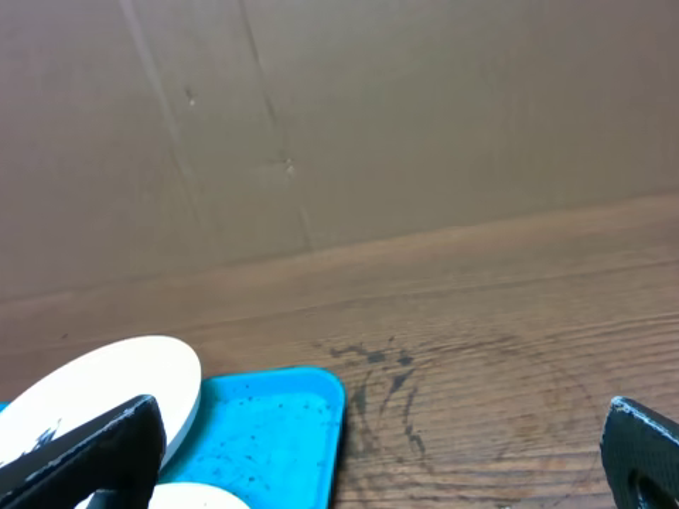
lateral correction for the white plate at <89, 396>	Left
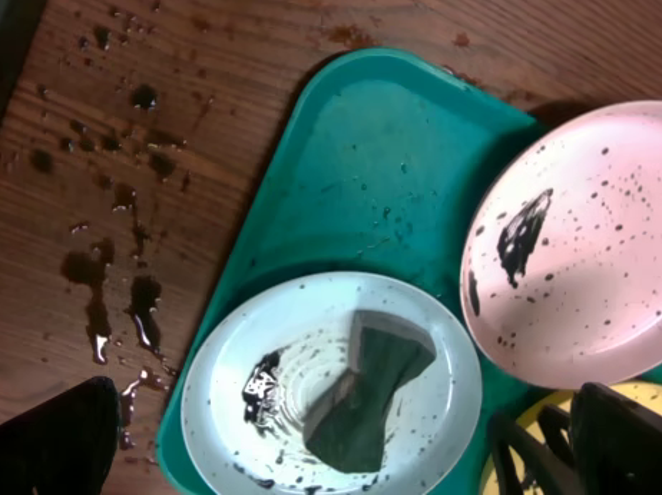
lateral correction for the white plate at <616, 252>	Right
